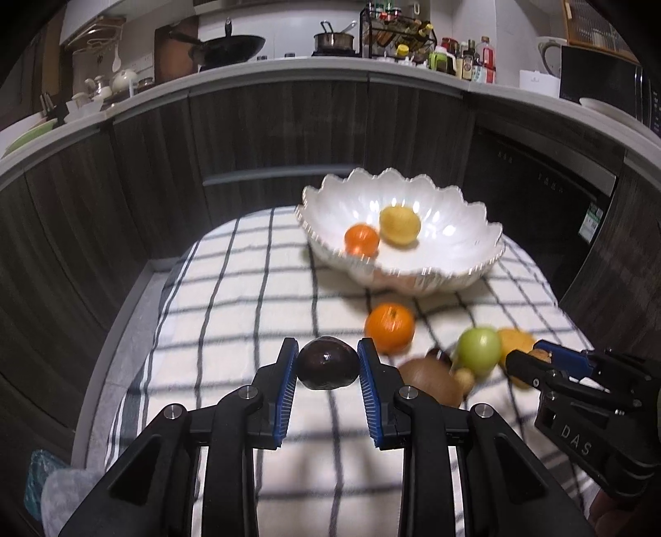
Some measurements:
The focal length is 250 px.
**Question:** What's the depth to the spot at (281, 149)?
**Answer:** roughly 77.1 cm

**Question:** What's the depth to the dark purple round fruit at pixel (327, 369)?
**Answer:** roughly 10.3 cm

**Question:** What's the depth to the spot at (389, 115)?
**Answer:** roughly 71.1 cm

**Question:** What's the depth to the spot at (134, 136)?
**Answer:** roughly 61.5 cm

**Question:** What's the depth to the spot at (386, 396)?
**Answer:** roughly 7.4 cm

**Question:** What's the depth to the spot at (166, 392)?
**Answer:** roughly 18.9 cm

